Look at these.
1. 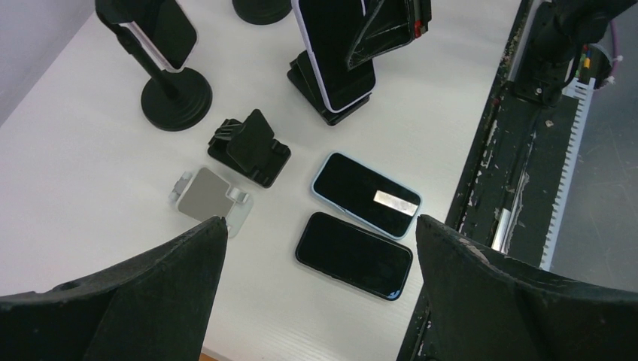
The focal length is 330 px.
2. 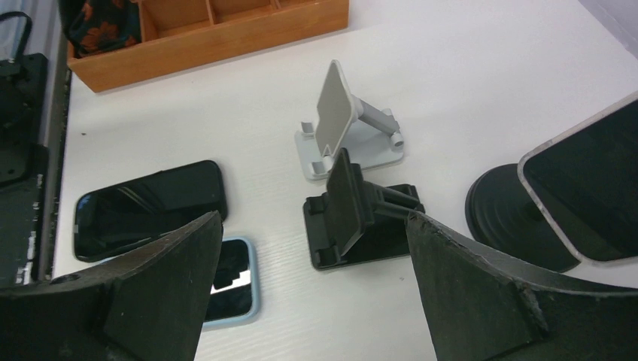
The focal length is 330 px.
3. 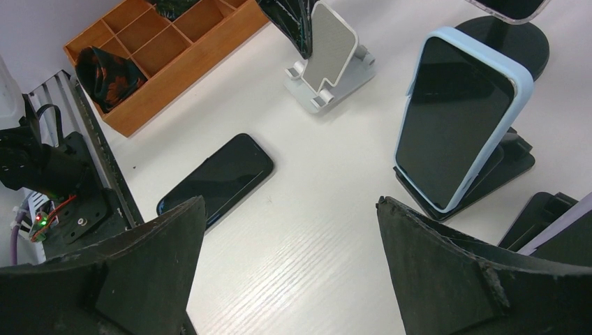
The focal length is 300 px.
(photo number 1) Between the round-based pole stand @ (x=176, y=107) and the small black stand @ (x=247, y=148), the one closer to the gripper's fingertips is the small black stand.
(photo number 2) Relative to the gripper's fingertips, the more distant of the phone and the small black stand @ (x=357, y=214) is the phone.
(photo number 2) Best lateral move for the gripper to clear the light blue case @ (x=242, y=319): right.
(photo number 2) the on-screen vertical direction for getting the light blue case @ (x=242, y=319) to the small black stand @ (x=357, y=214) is up
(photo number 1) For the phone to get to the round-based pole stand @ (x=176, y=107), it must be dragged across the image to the left.
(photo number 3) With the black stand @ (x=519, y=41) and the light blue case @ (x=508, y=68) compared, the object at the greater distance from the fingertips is the black stand.
